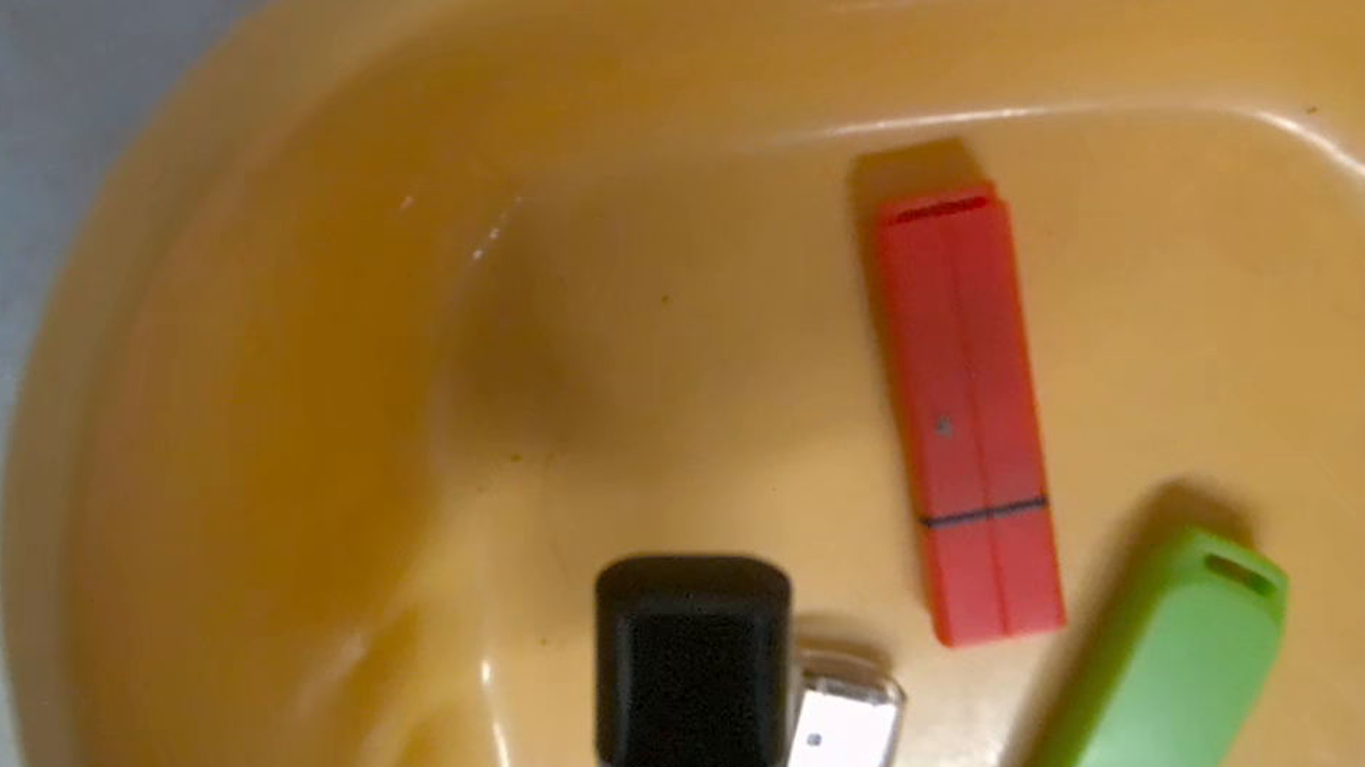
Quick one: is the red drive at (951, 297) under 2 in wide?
Yes

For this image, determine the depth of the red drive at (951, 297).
~4.9 in

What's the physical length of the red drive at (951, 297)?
~2.2 in

